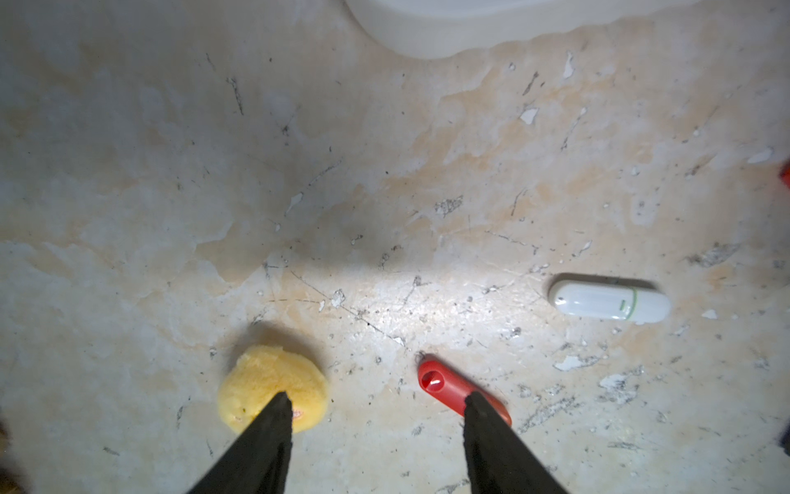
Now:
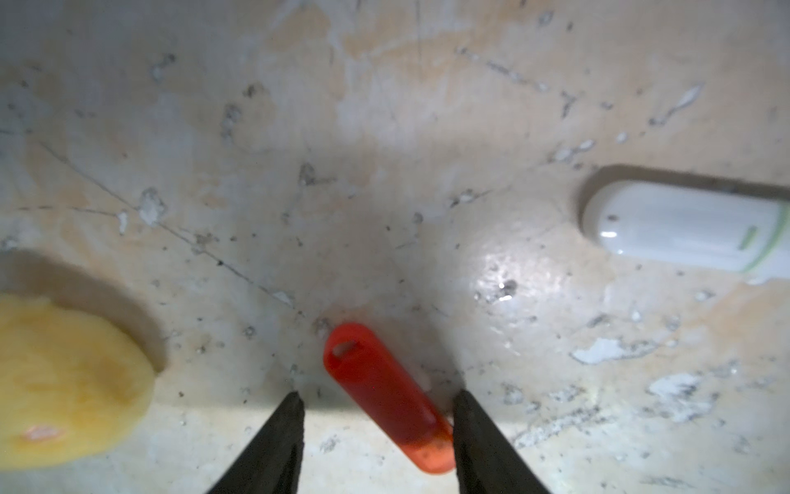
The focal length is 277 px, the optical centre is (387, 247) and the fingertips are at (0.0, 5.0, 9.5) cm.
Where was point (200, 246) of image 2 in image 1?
[359, 316]
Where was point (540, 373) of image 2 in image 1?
[539, 378]
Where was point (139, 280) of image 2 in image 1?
[323, 334]
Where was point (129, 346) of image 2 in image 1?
[319, 370]
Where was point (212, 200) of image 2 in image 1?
[369, 294]
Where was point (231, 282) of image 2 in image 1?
[373, 333]
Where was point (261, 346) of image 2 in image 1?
[384, 369]
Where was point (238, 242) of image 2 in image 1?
[379, 313]
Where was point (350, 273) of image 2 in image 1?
[435, 327]
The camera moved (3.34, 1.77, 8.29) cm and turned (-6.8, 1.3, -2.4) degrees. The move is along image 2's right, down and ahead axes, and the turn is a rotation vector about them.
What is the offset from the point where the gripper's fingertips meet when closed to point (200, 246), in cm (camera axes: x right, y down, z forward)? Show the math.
Same point in image 1: (359, 316)
Lens distortion: small
Without the rotation = (359, 316) rotated by (6.8, -1.3, 2.4) degrees = (351, 281)
Parallax in x = 351 - 200 = 151 px
Pixels from centre = 351 - 387 = -36 px
Depth = (focal length * move right - pixels from centre * move ahead) / parallax = (277 * 3.34 - (-36) * 8.29) / 151 = (925.18 - (-298.44)) / 151 = 1223.62 / 151 = 8.1 cm
Right of the camera = (x - centre x) * depth / focal length = (200 - 387) * 8.1 / 277 = -5.5 cm
Down from the camera = (y - centre y) * depth / focal length = (246 - 247) * 8.1 / 277 = 0.0 cm
From the fingertips = (right, down, depth) - fingertips = (-5.5, 0.0, 8.1) - (0.0, 5.0, 9.5) = (-5.5, -5.0, -1.4) cm
Between the fingers? no
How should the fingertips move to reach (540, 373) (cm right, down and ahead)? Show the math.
Same point in image 1: (539, 378)
Lens distortion: small, but non-square pixels can throw off triangulation
Depth: about 8.8 cm
Right of the camera: about 4.9 cm
Down from the camera: about 3.8 cm
From the fingertips = (right, down, depth) - fingertips = (4.9, 3.8, 8.8) - (0.0, 5.0, 9.5) = (4.9, -1.2, -0.7) cm
Between the fingers? maybe
